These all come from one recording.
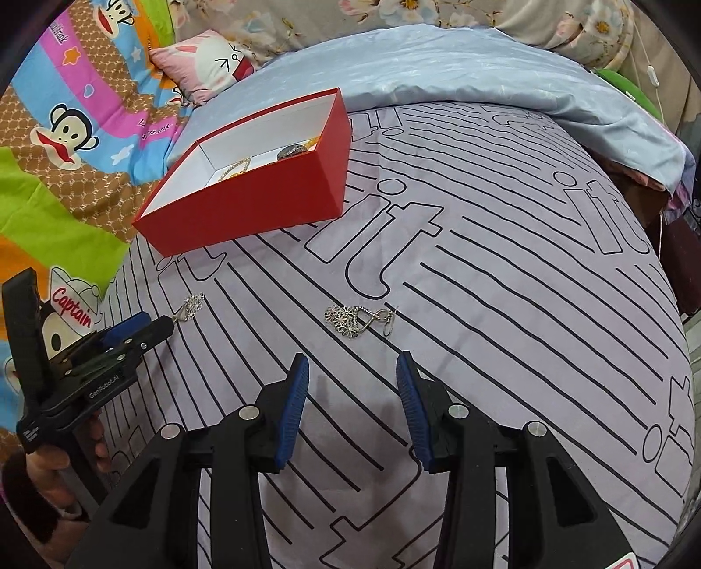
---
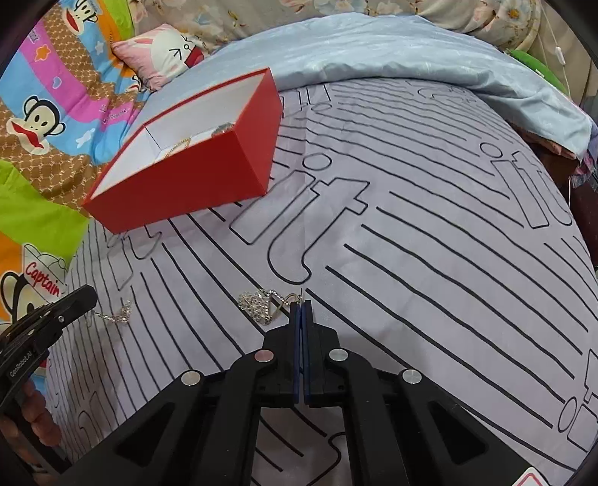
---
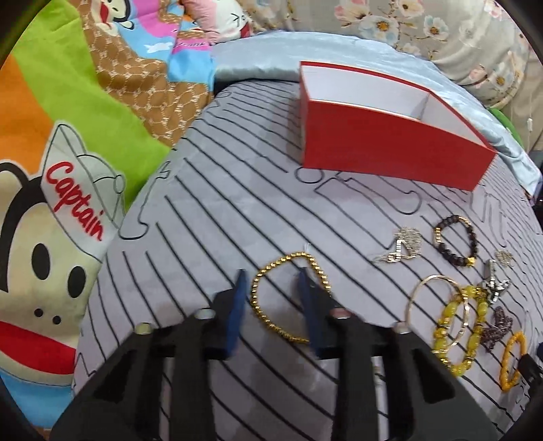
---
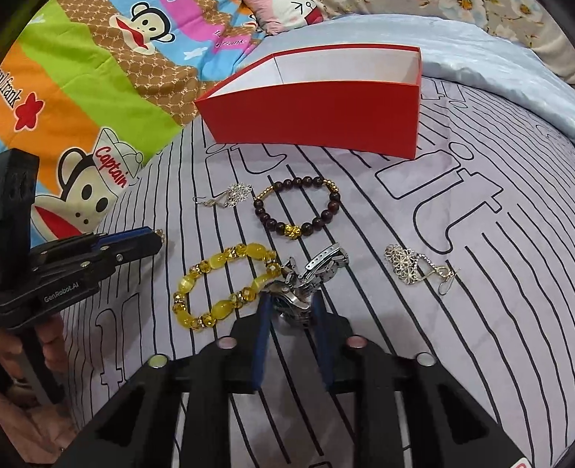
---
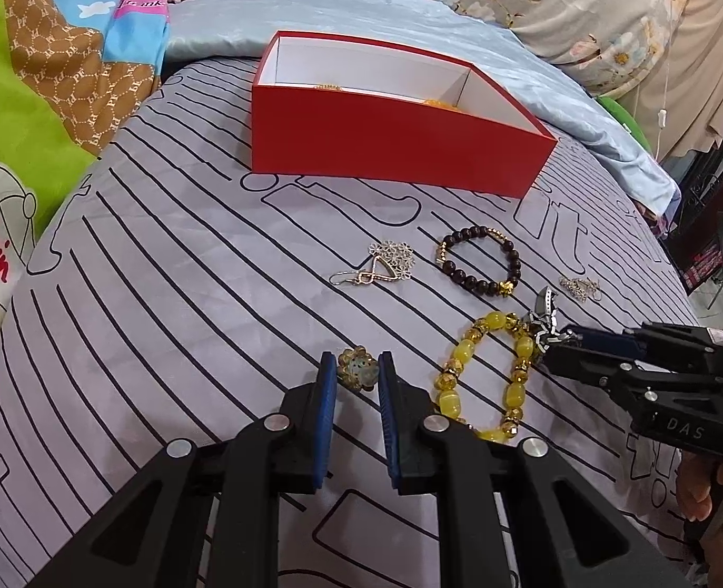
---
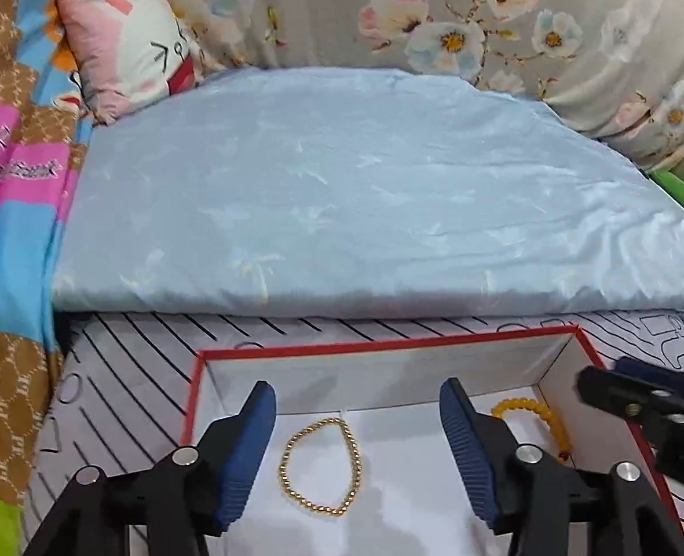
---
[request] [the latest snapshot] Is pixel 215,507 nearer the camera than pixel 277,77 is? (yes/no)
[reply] yes
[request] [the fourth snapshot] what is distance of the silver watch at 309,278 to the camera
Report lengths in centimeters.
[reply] 12.7 cm
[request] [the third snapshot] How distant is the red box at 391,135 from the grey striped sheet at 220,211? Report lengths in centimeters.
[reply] 14.9 cm
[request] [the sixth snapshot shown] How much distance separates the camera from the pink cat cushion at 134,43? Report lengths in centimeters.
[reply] 50.0 cm
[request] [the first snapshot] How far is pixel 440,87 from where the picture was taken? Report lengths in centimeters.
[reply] 29.1 cm
